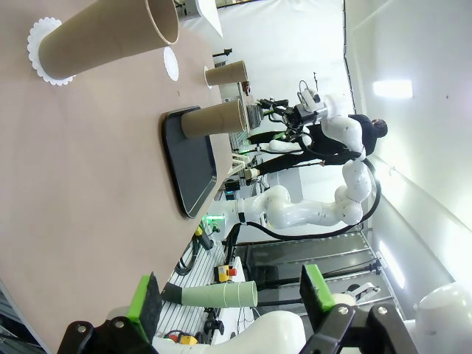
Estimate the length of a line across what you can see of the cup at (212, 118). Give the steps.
Physical size ≈ 6.7 cm
Endpoints: (210, 107), (216, 133)
Size in the image = sqrt((216 - 210)^2 + (133 - 107)^2) = 27 px
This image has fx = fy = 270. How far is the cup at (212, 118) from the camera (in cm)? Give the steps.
Depth = focal length * physical size / size in the image = 270 * 6.7 / 27 = 67.0 cm
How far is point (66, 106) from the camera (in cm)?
27.7
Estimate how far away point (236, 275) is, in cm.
128.1
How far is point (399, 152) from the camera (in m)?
2.457
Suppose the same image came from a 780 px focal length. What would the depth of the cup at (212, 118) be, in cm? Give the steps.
Depth = focal length * physical size / size in the image = 780 * 6.7 / 27 = 193.6 cm
